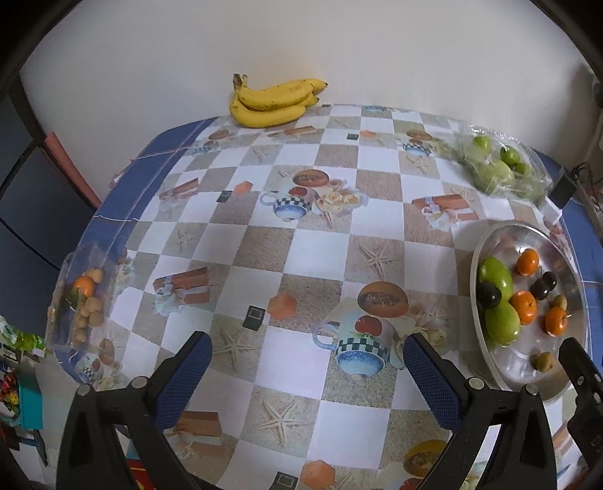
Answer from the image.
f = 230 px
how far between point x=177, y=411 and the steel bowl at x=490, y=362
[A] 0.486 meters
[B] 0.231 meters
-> B
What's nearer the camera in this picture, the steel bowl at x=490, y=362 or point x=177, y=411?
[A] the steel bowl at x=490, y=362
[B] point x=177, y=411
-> B
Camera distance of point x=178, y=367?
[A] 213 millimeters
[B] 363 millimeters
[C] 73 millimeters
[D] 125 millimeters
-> C
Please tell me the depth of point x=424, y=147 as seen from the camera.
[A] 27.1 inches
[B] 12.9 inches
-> B
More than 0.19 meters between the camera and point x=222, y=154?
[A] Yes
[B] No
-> A
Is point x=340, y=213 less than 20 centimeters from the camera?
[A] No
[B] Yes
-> A
